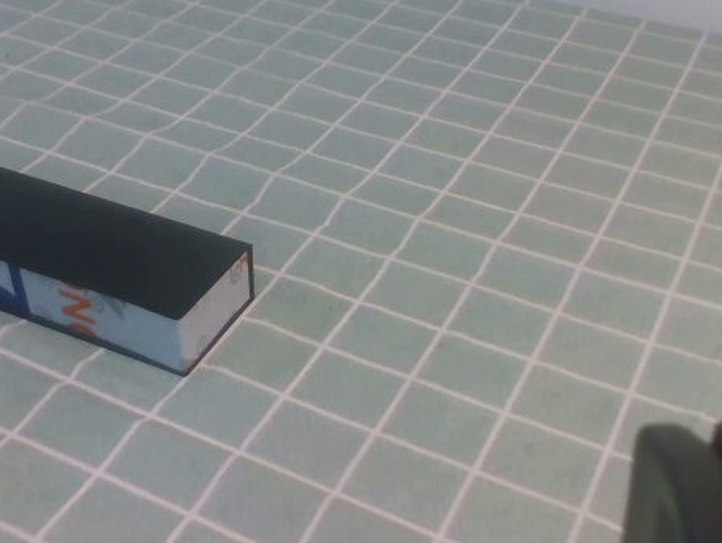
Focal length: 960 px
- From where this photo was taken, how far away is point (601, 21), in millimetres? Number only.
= 810
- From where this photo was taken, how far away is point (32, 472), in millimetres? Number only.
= 417
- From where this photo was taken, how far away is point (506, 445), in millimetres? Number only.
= 444
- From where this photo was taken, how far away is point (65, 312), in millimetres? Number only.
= 478
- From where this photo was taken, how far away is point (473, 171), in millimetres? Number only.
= 628
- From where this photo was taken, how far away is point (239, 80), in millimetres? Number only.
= 710
